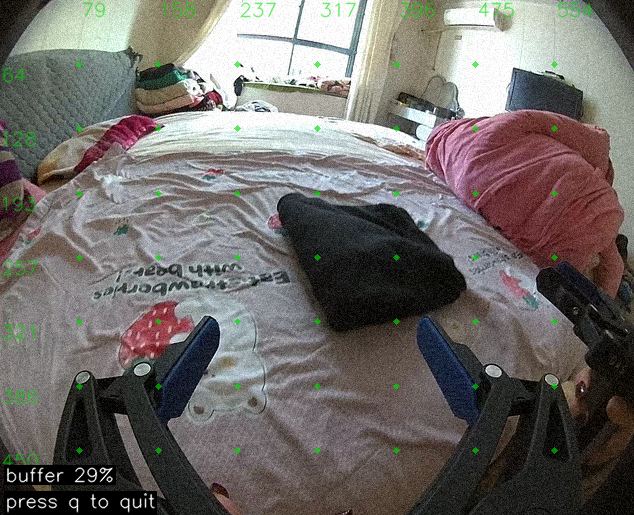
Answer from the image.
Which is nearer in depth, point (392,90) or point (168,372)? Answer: point (168,372)
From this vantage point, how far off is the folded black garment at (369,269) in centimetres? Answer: 25.3 cm
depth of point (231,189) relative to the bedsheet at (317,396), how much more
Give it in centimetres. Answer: 30.2 cm
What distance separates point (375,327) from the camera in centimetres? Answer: 25.7 cm
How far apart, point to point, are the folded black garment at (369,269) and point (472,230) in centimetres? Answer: 42.3 cm
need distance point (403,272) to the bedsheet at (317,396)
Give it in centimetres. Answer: 16.4 cm
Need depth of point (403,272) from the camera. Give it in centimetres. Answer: 26.8 cm
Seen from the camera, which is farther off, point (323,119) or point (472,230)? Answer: point (323,119)
